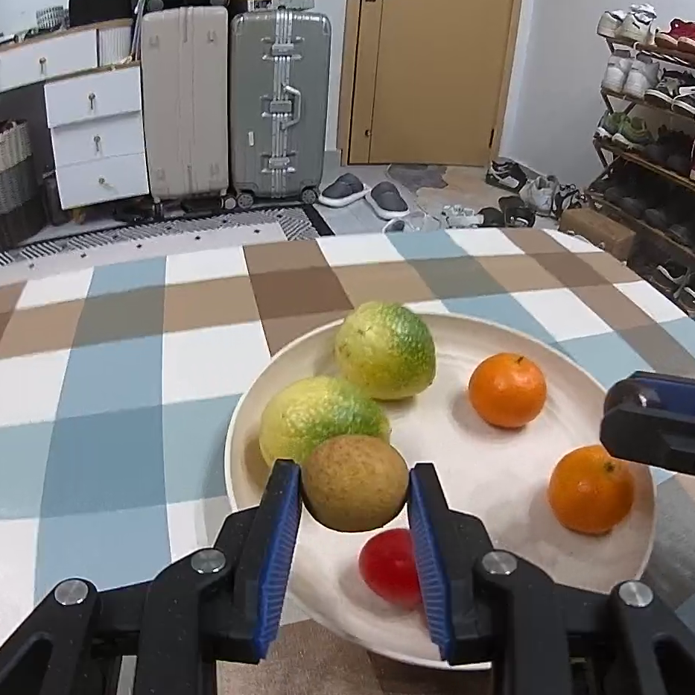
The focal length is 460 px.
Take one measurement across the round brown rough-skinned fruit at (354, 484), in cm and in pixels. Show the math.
Real span ≈ 2.8 cm
Edges: (354, 435), (354, 532)
Span in pixels = 532 - 435 = 97 px
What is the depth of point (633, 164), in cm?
163.8
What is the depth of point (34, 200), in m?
1.62
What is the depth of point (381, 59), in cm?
209.3
